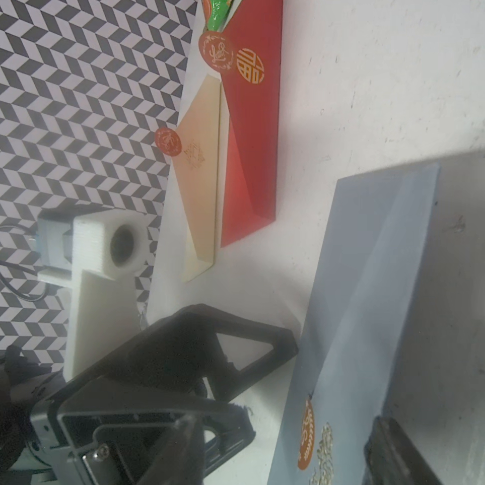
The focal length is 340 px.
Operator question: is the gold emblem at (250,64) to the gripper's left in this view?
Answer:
Yep.
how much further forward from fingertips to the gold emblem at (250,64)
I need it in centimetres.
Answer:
Roughly 20.9 centimetres ahead of the tips.
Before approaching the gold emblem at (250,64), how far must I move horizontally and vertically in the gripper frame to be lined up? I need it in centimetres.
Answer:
It's 1.6 centimetres to the left and 8.5 centimetres up in the gripper's frame.
